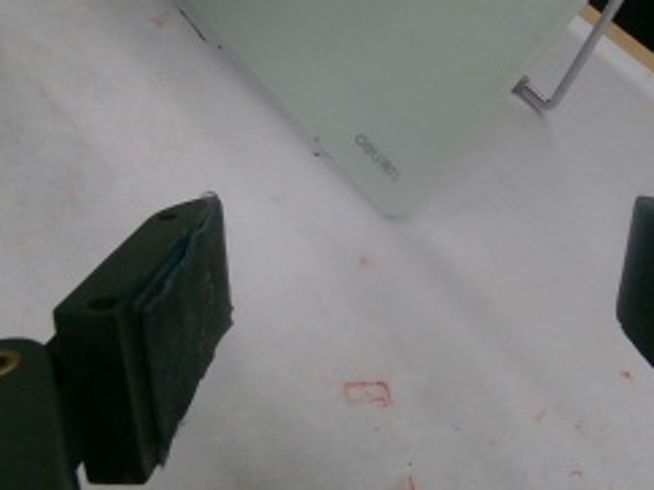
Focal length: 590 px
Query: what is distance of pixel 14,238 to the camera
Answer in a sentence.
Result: The z-distance from the camera to pixel 14,238 is 16.1 centimeters.
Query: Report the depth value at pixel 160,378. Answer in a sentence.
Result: Seen from the camera, pixel 160,378 lies at a depth of 7.5 centimeters.
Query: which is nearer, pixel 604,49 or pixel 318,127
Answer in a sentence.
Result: Measured from the camera, the closer of pixel 604,49 and pixel 318,127 is pixel 318,127.
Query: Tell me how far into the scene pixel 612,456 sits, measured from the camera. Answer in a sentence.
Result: The range from the camera to pixel 612,456 is 17.9 centimeters.
